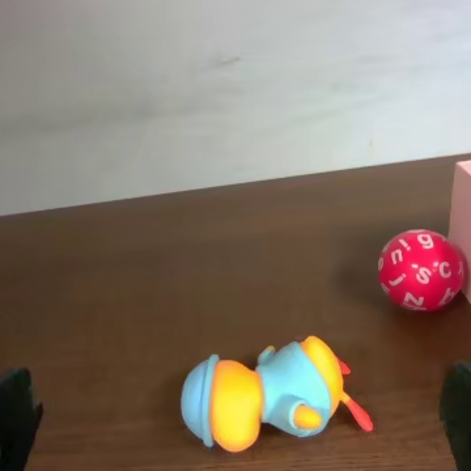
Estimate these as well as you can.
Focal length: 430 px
- The red numbered ball stays where it is. Does the duck toy need to be moved left or right to reach it?
- right
- Does the red numbered ball come in narrower than 10cm? (yes/no)
- yes
- Starting from the duck toy, which way in the image do you go to reach the red numbered ball: up or down?
- up
